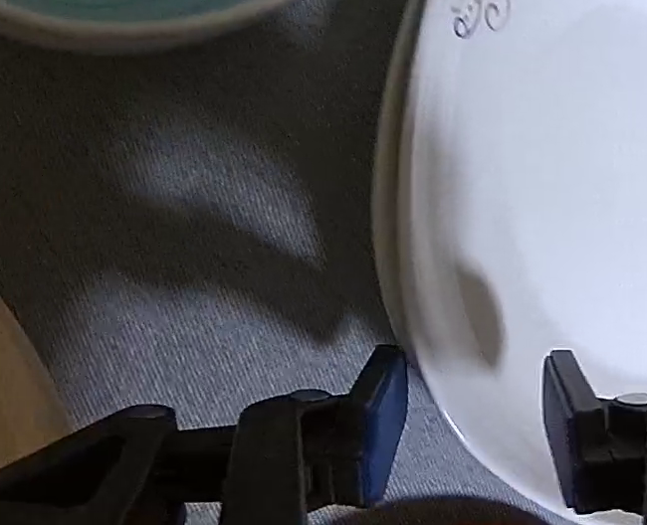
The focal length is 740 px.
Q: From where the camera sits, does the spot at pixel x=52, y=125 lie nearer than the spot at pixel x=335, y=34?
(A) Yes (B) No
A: A
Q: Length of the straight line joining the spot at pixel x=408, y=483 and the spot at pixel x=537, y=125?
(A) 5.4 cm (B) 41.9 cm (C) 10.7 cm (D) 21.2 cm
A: C
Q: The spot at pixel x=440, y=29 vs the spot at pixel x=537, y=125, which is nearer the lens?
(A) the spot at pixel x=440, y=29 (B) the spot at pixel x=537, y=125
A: A
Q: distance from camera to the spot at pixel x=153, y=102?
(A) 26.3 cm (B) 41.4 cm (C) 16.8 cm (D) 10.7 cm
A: C
